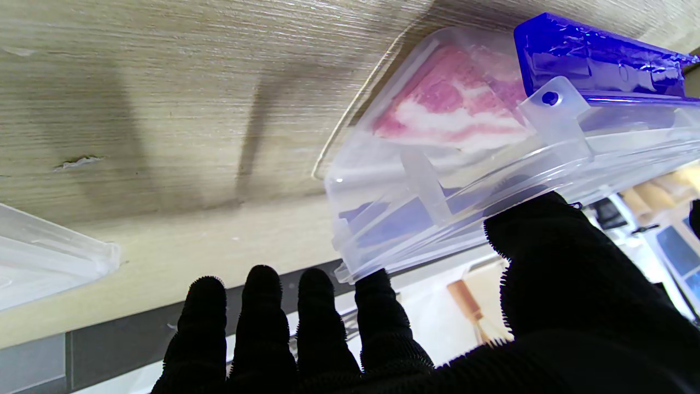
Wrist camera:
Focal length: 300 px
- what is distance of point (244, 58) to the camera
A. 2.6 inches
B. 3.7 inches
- B.
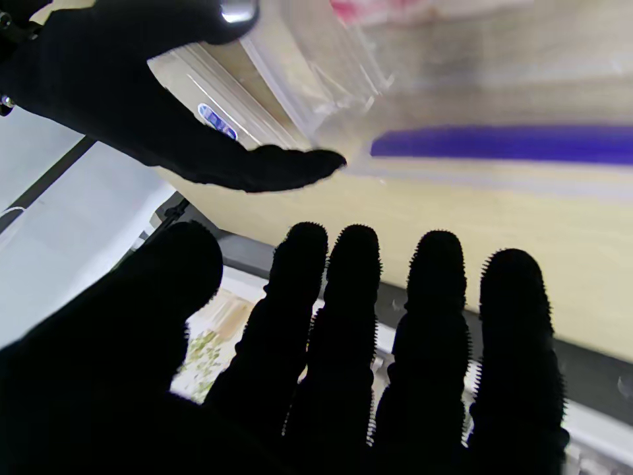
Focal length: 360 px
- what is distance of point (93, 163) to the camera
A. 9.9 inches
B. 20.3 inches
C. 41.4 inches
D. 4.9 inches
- C.
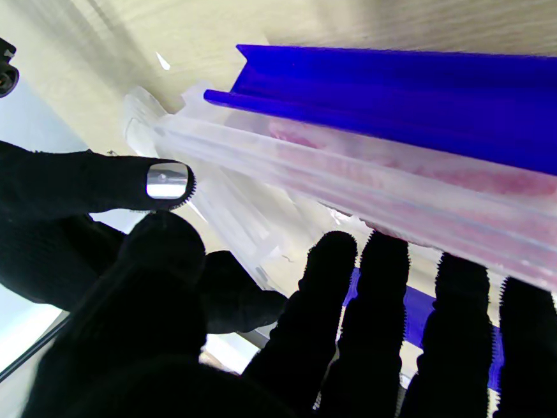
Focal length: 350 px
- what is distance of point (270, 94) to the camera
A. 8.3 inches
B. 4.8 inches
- B.
